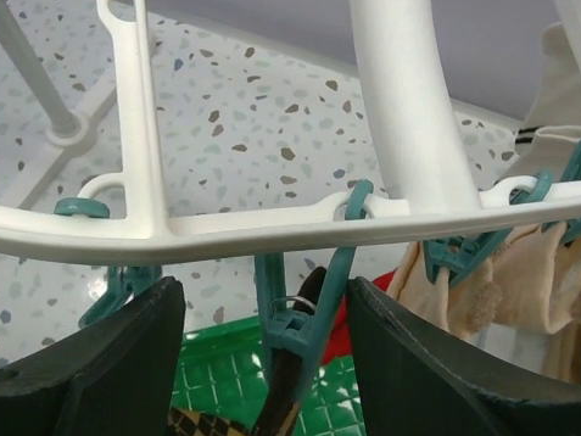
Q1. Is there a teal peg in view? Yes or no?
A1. Yes

